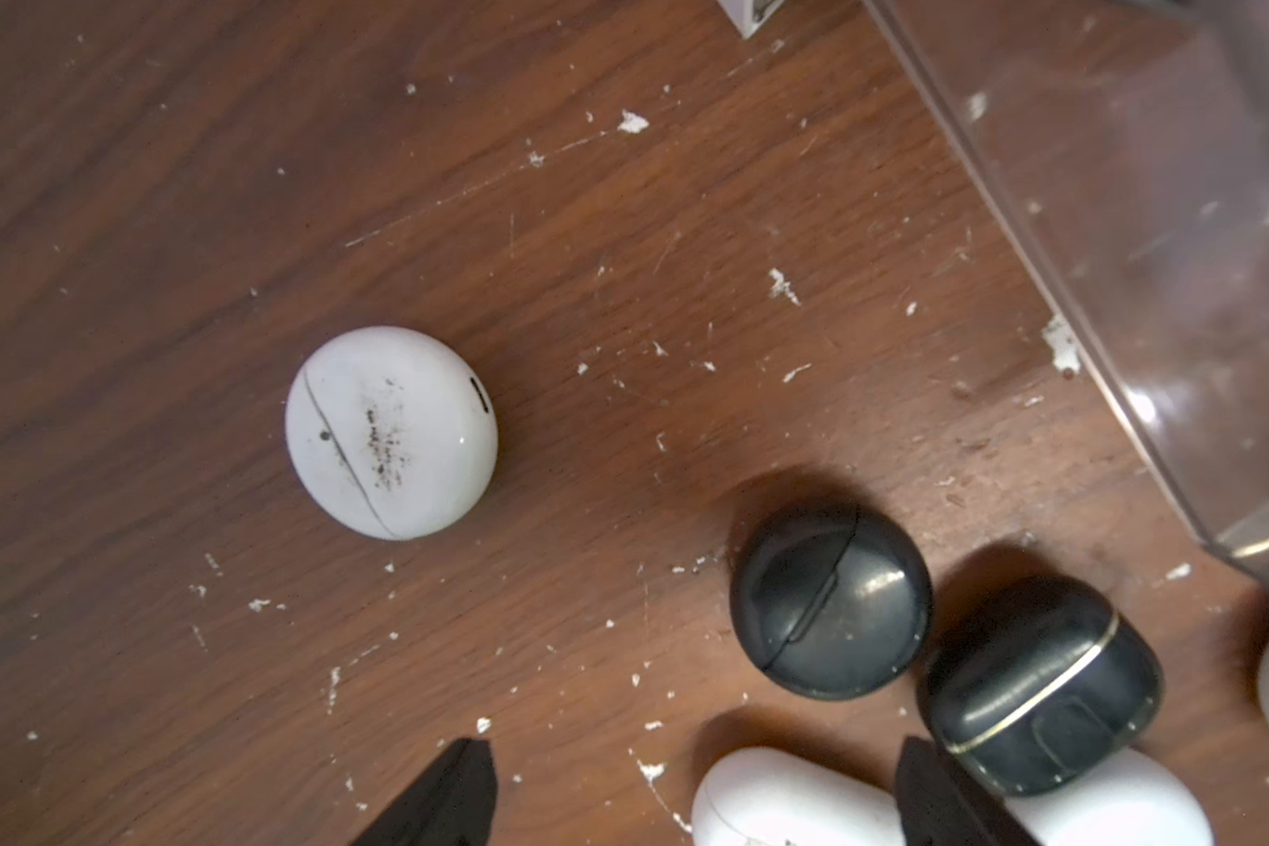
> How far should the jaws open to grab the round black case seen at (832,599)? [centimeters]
4.8 centimeters
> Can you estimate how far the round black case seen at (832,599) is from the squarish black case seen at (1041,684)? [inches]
2.1 inches
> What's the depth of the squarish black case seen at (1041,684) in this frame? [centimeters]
13.0 centimeters
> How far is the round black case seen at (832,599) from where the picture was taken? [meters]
0.128 meters
